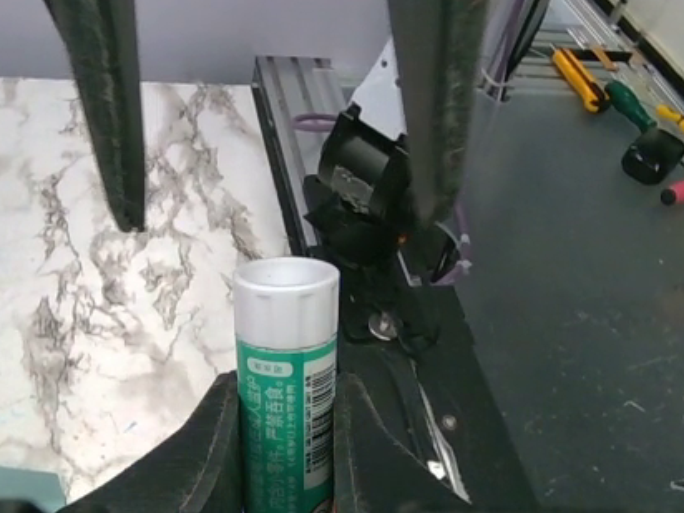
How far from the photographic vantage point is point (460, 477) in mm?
473

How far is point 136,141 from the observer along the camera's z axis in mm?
114

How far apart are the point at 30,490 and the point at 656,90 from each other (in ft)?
2.985

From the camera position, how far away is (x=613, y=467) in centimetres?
50.8

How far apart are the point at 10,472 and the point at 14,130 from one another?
14.44 inches

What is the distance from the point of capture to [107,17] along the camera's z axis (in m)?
0.105

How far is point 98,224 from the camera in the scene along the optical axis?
569 millimetres

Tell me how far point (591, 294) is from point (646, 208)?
0.181m

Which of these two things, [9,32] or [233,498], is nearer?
[233,498]

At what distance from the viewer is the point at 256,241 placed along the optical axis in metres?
0.595

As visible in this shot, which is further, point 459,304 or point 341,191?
point 459,304

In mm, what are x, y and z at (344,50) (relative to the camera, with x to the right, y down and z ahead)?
(2, -246, 805)

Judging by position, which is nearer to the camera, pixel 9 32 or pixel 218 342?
pixel 218 342

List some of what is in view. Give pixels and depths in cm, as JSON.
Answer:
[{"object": "glue stick", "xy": [284, 417], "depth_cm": 11.9}]

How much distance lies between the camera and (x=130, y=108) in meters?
0.112

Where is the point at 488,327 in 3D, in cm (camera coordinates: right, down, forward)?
(13.1, 6.4, 58.1)

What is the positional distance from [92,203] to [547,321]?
428 millimetres

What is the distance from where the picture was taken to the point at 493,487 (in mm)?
474
